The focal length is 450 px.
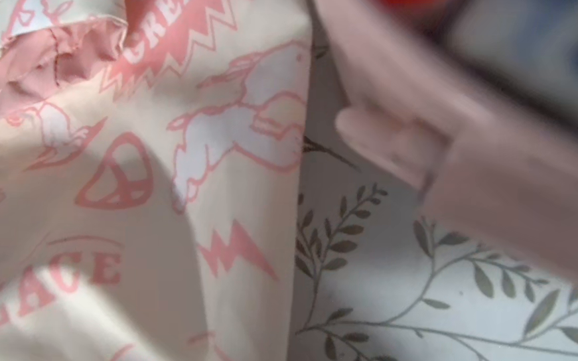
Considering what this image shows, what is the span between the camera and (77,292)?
9.4 cm

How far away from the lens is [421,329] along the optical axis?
0.452 ft

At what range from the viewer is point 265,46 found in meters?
0.11

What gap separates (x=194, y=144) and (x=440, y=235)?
3.11 inches

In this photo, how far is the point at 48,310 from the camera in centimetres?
9.5

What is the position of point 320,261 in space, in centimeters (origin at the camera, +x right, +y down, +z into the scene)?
(1.0, 2.4, 14.5)

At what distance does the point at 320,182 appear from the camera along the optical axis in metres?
0.15

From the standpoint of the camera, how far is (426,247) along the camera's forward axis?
5.47 inches

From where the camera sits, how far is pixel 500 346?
0.436 feet

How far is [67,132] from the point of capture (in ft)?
0.44

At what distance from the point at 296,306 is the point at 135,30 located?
0.09 m

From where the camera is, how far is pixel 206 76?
0.11 meters

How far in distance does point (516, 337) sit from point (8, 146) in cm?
16.8

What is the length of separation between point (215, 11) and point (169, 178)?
0.136 ft

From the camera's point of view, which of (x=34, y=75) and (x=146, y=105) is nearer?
(x=146, y=105)

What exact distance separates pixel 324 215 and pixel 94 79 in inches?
3.25

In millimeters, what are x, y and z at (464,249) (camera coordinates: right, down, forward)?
(52, 19, 137)

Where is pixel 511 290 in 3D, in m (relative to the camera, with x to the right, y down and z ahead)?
(0.064, 0.030, 0.133)

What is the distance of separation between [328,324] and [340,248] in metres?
0.02
